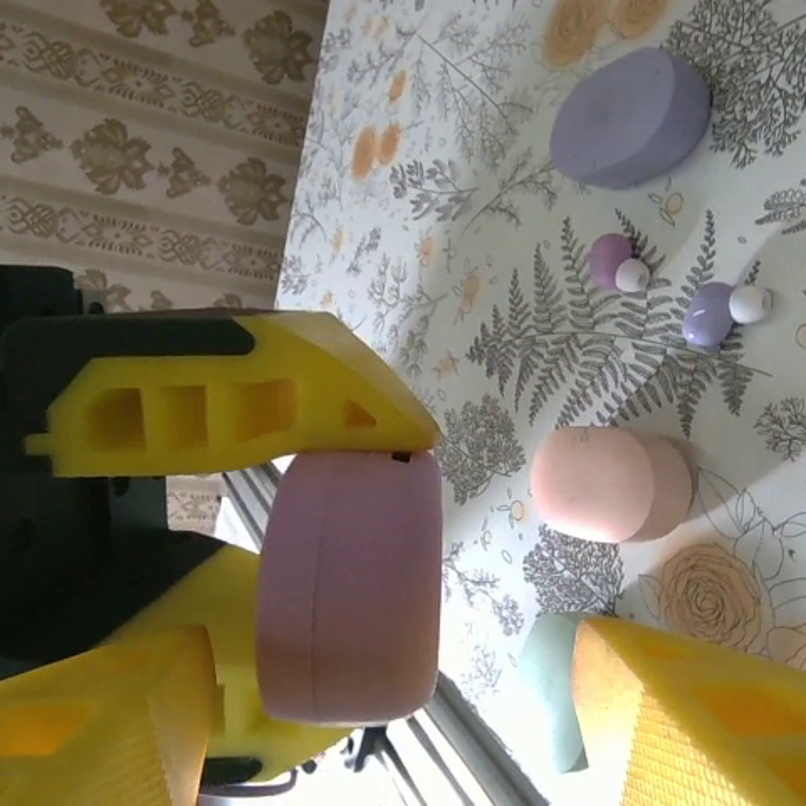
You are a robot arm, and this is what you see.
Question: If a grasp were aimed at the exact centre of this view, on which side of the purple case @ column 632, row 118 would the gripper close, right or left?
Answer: left

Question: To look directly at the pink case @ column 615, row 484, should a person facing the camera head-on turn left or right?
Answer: left

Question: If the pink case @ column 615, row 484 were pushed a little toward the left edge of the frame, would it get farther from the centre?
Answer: no

